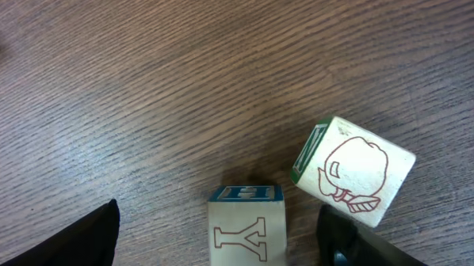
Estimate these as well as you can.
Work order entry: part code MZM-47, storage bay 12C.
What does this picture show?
Two small white blocks with red markings sit on a brown wood-grain surface, with dark gripper fingers at the bottom edge.

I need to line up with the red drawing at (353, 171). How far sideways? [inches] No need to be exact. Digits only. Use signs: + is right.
2

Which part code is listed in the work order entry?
MZM-47

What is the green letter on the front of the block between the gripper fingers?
The letter on that block is red, not green, and it looks like a Y turned on its side.

